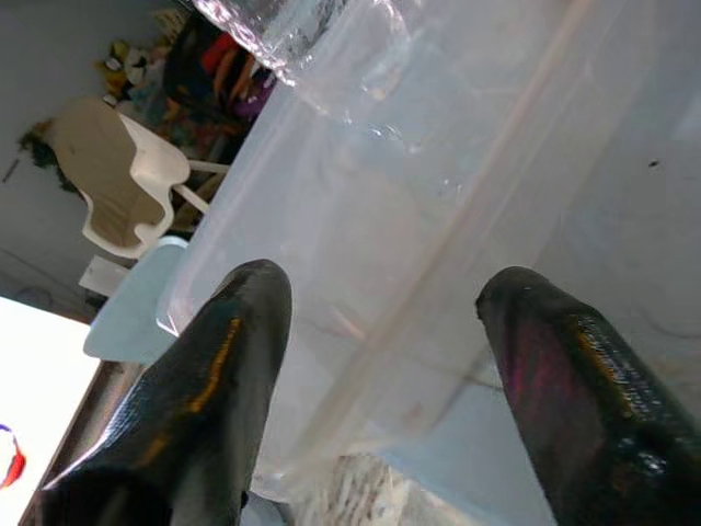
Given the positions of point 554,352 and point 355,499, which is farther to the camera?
point 355,499

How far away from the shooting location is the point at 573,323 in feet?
0.23

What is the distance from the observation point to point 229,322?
70 millimetres

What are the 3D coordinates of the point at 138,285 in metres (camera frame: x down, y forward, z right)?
(0.053, 0.891, -0.429)

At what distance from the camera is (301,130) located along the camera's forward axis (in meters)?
0.27

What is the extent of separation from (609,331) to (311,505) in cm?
115.8

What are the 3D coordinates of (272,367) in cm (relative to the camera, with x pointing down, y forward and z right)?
(2.0, 8.4, -1.5)

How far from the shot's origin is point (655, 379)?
63 millimetres

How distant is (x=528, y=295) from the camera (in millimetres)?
84

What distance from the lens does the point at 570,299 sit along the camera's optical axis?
0.264 ft

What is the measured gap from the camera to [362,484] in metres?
1.00

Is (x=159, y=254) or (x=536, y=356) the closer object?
(x=536, y=356)

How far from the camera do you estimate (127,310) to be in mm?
919

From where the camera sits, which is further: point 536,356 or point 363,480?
point 363,480

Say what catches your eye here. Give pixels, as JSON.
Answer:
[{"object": "clear wall", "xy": [383, 219]}]

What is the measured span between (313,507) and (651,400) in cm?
115.9

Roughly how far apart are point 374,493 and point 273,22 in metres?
1.00
